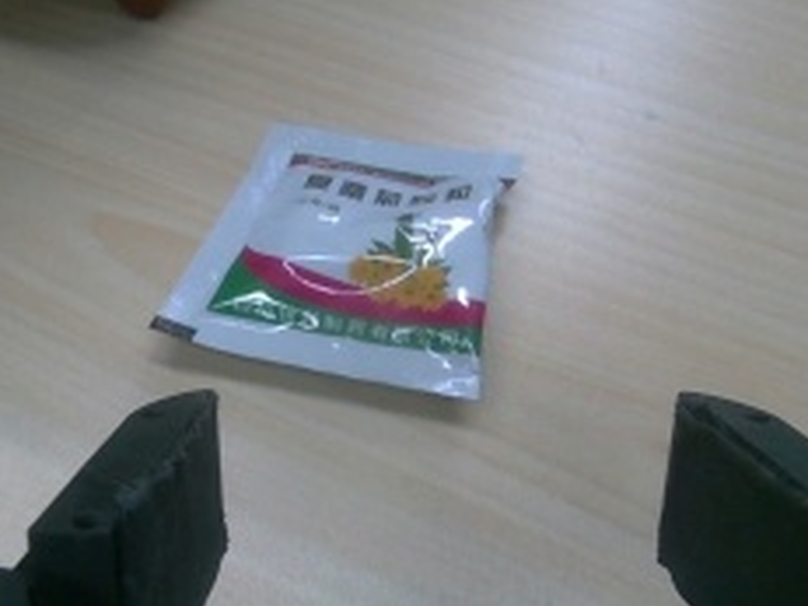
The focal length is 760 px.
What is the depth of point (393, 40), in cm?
24.2
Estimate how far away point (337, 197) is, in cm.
18.8
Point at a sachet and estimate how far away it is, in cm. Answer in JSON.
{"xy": [351, 260], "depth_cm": 17.2}
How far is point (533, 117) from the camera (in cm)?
22.3
